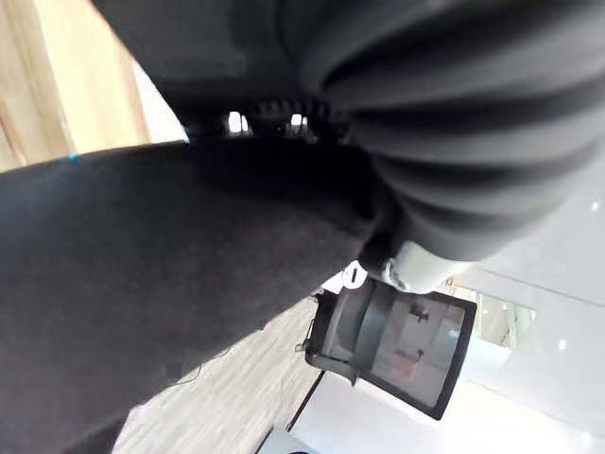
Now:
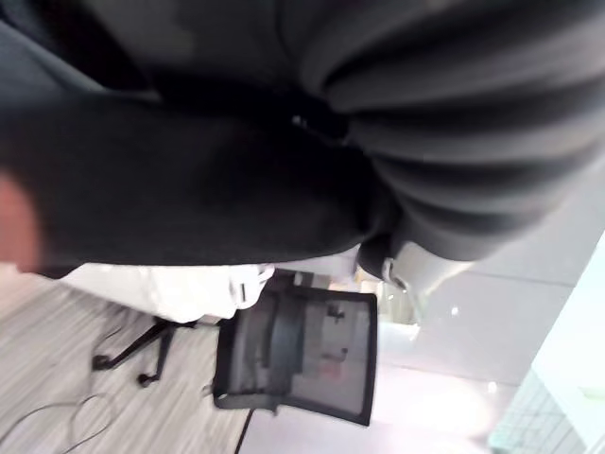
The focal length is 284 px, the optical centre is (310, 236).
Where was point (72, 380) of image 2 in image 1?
hidden
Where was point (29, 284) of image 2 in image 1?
hidden
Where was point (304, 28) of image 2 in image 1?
on the gripper
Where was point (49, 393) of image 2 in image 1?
hidden
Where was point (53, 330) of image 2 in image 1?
hidden
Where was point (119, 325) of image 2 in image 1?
hidden
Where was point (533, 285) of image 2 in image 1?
out of view
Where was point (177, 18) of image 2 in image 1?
on the gripper
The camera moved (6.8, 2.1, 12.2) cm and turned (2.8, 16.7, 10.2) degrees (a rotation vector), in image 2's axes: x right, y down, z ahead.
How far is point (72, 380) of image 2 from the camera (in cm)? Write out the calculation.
Same point in image 1: hidden, so can't triangulate
Estimated depth ≈ 86.0 cm
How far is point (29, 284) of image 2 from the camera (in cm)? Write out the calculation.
Same point in image 1: hidden, so can't triangulate
Estimated depth ≈ 72.6 cm
